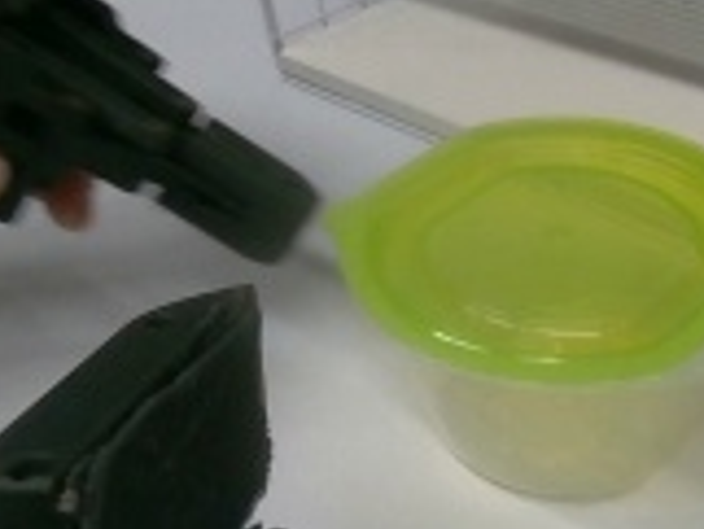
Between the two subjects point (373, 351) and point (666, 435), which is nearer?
point (666, 435)

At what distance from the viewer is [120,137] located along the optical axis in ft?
0.839

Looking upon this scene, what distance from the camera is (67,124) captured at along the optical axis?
0.246m

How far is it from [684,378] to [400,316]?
0.064 meters

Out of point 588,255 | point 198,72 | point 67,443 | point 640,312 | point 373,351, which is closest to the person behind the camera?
point 67,443

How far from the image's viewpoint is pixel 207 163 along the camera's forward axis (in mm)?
270

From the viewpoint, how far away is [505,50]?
0.417 m

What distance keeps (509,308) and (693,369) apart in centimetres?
4.6

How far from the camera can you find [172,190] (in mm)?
273

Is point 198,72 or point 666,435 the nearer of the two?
point 666,435

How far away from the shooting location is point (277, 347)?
30.8cm

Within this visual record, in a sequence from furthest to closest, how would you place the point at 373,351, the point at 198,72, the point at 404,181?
the point at 198,72 → the point at 373,351 → the point at 404,181

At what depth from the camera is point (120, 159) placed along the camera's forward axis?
0.842 feet

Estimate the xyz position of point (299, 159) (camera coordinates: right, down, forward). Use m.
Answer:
(-0.019, -0.042, 0.397)

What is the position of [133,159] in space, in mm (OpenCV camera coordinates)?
(-54, -26, 258)

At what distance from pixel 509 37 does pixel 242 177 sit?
20.1 centimetres

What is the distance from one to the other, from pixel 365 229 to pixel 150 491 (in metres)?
0.171

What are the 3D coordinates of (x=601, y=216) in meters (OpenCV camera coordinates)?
(0.065, -0.013, 0.242)

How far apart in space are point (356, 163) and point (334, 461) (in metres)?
0.154

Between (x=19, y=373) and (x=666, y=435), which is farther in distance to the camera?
(x=19, y=373)

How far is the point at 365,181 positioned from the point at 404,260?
0.469 ft

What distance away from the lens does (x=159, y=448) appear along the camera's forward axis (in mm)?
76

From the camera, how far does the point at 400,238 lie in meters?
0.243
